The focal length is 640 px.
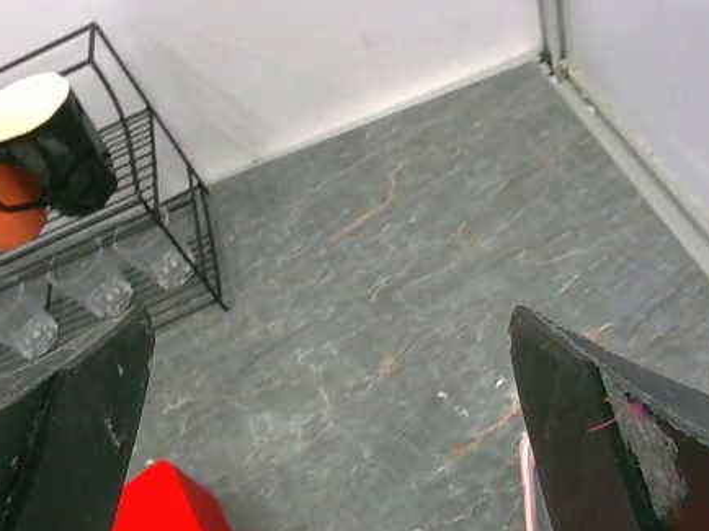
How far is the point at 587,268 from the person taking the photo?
1.839 ft

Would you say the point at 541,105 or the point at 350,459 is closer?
the point at 350,459

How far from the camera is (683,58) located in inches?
20.59

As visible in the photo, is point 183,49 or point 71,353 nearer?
point 71,353

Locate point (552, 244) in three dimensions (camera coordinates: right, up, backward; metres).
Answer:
(0.181, 0.020, -0.587)

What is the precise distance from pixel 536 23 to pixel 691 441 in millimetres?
776

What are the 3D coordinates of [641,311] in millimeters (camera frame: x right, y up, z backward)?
(231, -36, -521)

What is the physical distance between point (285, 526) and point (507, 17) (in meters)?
0.604

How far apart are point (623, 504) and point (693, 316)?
0.470 meters

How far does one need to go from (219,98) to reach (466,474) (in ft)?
1.643

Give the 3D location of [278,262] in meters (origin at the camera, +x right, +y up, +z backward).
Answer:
(-0.080, 0.004, -0.675)

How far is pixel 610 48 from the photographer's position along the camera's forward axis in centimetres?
64.3

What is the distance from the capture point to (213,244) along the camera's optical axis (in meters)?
0.717

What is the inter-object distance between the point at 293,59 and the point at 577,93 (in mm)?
323

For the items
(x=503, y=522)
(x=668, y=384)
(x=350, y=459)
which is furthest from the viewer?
(x=350, y=459)

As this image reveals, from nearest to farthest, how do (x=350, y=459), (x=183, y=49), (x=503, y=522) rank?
(x=503, y=522) → (x=350, y=459) → (x=183, y=49)

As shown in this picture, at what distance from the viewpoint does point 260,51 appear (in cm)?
71.2

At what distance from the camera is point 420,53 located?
75.8 centimetres

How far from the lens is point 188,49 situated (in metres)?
0.692

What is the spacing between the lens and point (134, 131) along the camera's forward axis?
729 mm

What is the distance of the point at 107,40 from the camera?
66.3 centimetres

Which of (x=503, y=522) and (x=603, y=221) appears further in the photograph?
(x=603, y=221)

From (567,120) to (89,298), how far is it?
21.28 inches
